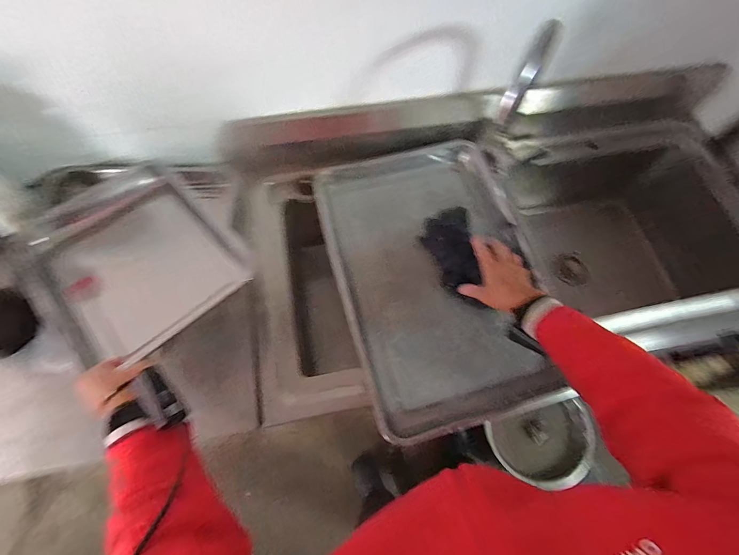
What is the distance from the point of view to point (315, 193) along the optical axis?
75.6 centimetres

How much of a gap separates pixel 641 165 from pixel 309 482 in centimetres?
147.1

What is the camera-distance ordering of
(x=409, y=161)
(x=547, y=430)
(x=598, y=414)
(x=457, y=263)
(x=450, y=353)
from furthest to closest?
1. (x=547, y=430)
2. (x=409, y=161)
3. (x=457, y=263)
4. (x=450, y=353)
5. (x=598, y=414)

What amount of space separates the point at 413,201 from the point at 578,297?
86.2 centimetres

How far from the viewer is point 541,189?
3.877 feet

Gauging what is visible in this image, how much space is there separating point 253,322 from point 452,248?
430 mm

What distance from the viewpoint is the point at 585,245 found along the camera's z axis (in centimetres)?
117.4

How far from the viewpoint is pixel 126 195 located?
71.6 cm

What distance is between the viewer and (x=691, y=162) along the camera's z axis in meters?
0.863

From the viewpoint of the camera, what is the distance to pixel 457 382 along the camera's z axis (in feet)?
2.091

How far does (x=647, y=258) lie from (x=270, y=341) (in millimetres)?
1076

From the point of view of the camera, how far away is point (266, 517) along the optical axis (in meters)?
1.205

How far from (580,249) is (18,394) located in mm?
1508

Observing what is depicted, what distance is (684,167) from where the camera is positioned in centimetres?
88.5

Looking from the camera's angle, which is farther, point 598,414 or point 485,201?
point 485,201

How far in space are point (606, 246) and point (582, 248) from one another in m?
0.075

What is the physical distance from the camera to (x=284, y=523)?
3.979 ft

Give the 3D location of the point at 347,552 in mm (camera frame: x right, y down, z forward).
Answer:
(-17, 210, 268)

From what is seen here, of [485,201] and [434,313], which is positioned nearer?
[434,313]

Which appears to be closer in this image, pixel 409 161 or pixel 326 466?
pixel 409 161

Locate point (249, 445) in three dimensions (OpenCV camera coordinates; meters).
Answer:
(-0.429, 0.599, 1.254)

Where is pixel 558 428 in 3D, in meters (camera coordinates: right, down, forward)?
(0.673, 0.536, 1.245)

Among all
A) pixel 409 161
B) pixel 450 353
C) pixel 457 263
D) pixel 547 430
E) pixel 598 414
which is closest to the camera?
pixel 598 414
